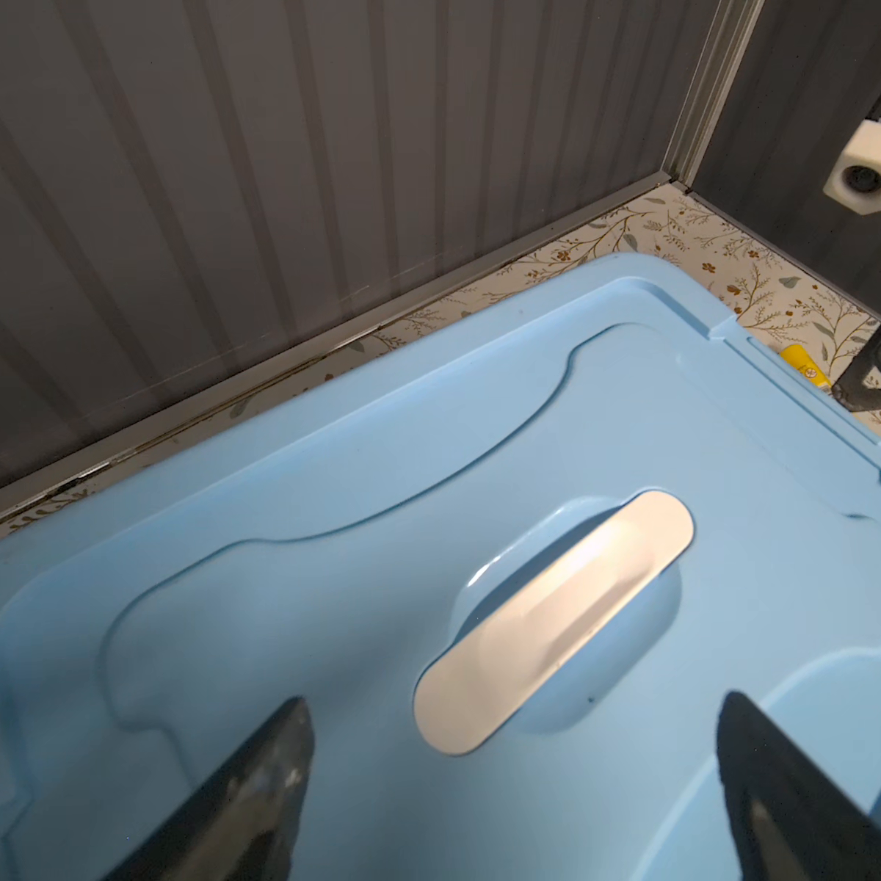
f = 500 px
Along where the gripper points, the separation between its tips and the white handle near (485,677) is 1.6in.
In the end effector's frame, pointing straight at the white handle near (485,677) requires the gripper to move down.
